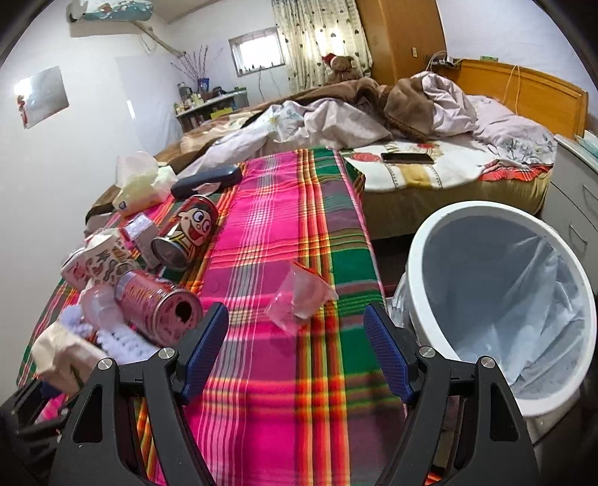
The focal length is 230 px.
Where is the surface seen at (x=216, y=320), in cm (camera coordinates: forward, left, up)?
(9.8, 3.5, -3.3)

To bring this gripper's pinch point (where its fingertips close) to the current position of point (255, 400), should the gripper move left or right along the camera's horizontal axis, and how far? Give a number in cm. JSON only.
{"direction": "left", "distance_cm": 2.5}

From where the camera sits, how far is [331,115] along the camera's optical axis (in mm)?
674

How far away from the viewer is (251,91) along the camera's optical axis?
84.79 inches

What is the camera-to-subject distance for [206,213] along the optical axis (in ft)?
0.825

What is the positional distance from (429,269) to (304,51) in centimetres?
260.4

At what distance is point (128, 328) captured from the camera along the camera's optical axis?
0.149 metres

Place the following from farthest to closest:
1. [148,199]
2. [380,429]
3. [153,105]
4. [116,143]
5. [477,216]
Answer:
[153,105] → [116,143] → [148,199] → [477,216] → [380,429]

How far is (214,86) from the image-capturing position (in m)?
2.079

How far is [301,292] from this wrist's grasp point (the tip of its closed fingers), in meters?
0.023

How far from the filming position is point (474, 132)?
660 mm

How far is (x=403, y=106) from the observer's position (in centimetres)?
66.1

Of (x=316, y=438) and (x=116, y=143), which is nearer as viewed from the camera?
(x=316, y=438)

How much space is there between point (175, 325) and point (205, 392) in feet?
0.177

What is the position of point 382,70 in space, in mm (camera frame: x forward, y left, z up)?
(1536, -827, 1645)

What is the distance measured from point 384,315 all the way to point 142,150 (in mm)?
2155

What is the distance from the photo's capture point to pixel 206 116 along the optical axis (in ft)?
6.944

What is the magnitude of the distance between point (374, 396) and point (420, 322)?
0.189 ft

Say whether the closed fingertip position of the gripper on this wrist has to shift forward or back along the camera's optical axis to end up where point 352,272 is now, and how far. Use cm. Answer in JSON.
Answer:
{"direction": "forward", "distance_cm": 5.7}

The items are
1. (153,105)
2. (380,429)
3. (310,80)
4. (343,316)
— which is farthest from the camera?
(310,80)

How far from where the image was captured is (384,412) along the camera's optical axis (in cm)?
10.1

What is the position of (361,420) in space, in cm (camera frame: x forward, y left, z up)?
(10.1, -3.9, -9.9)

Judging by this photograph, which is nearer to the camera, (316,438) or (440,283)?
(316,438)

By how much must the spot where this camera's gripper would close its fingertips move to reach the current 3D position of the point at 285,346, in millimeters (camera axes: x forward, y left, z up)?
(21, 6, -31)

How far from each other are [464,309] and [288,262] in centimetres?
24.7

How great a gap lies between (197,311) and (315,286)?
96 mm

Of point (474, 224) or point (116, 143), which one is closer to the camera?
point (474, 224)
